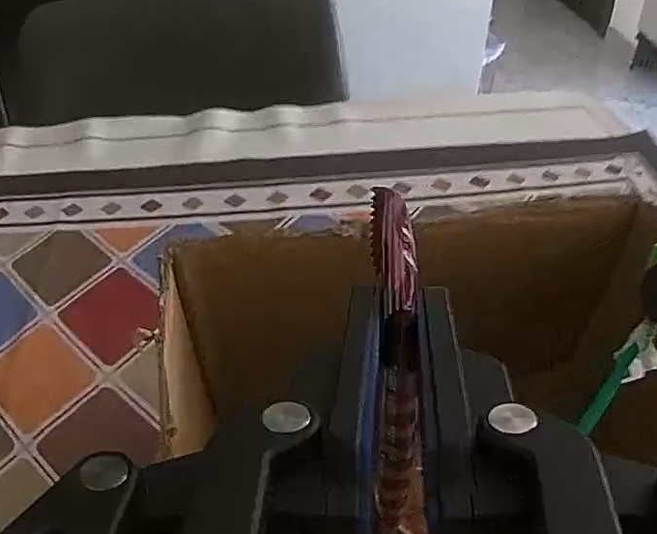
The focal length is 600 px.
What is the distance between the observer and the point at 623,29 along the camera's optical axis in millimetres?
2366

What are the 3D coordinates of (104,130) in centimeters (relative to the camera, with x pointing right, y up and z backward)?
(-23.3, 13.1, -57.1)

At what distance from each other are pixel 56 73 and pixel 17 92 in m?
0.051

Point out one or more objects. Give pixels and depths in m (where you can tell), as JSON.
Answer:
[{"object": "packet", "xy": [392, 260], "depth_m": 0.125}, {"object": "box", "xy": [187, 347]}]

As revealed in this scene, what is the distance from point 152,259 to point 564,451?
0.407 meters

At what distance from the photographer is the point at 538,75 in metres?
2.229

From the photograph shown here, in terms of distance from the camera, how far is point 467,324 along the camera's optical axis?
307mm

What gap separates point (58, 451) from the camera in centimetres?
32.7

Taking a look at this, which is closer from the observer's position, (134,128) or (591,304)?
(591,304)

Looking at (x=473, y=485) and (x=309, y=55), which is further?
(x=309, y=55)

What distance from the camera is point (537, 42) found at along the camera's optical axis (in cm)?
247.7

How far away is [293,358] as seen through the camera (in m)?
0.300

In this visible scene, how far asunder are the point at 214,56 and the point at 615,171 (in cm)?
43.4

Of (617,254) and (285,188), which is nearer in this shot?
(617,254)

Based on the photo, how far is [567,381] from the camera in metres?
0.353

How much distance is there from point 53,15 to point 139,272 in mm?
329

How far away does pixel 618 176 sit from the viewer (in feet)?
1.733

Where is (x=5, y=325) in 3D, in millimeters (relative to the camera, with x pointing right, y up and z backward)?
(-237, -52, -391)
